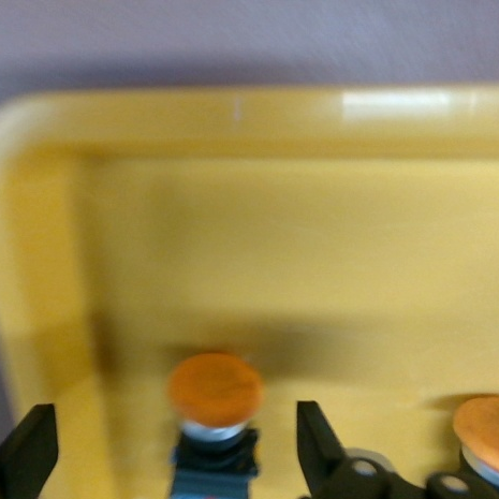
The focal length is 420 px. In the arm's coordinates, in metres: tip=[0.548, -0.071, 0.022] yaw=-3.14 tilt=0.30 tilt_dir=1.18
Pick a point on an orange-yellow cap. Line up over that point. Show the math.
Orange-yellow cap: at (215, 389)
Where the gripper would land: (176, 410)
Gap right in the picture ≈ 0.015 m
Gap up in the picture ≈ 0.006 m
Picture right, in the arm's axes = (cos(yaw), sin(yaw)) = (cos(-3.14), sin(-3.14)) = (-1.000, -0.002)
Picture up, in the arm's axes = (-sin(yaw), cos(yaw)) = (0.002, -1.000)
Move = gap right * picture right + gap up * picture up = 0.015 * (-1.000, -0.002) + 0.006 * (0.002, -1.000) = (-0.015, -0.006) m
New position = tip + move = (0.548, -0.071) + (-0.015, -0.006) = (0.533, -0.077) m
Length of the move = sqrt((-0.015)^2 + (-0.006)^2) = 0.016 m
Lined up before moving (within 0.02 m)? 0.016 < 0.02, so yes
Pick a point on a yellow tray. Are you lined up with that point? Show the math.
Yellow tray: at (346, 238)
Where the gripper would land: (176, 410)
Gap right in the picture ≈ 0.062 m
Gap up in the picture ≈ 0.065 m
Picture right, in the arm's axes = (cos(yaw), sin(yaw)) = (cos(-3.14), sin(-3.14)) = (-1.000, -0.002)
Picture up, in the arm's axes = (-sin(yaw), cos(yaw)) = (0.002, -1.000)
Move = gap right * picture right + gap up * picture up = 0.062 * (-1.000, -0.002) + 0.065 * (0.002, -1.000) = (-0.062, -0.065) m
New position = tip + move = (0.548, -0.071) + (-0.062, -0.065) = (0.486, -0.136) m
Length of the move = sqrt((-0.062)^2 + (-0.065)^2) = 0.090 m
Lined up (within 0.02 m)? 0.090 >= 0.02, so no
